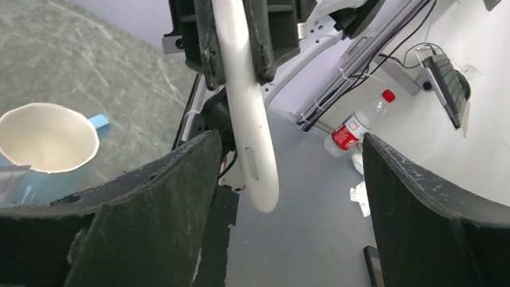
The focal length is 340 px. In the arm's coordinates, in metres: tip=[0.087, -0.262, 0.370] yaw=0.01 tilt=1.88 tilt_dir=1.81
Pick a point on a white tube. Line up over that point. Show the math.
White tube: at (252, 138)
Spot straight below the gripper: below the picture
Error right in the picture ≈ -0.019 m
Error up in the picture ≈ -0.020 m, after correcting for the viewing angle (in raw pixels, the point is above the landing spot)
Picture right, in the arm's axes = (cos(yaw), sin(yaw)) = (cos(0.01), sin(0.01)) = (1.000, 0.010)
Picture up, in the arm's axes = (-sin(yaw), cos(yaw)) = (-0.010, 1.000)
Move = error right · picture right + error up · picture up = -0.019 · (1.000, 0.010) + (-0.020) · (-0.010, 1.000) = (-0.019, -0.020) m
Goal = tip + move = (0.087, -0.262) + (-0.019, -0.020) = (0.068, -0.282) m
Length of the move = √((-0.019)² + (-0.020)²) = 0.028 m
Lined up to begin with (within 0.02 m)? 0.028 ≥ 0.02, so no
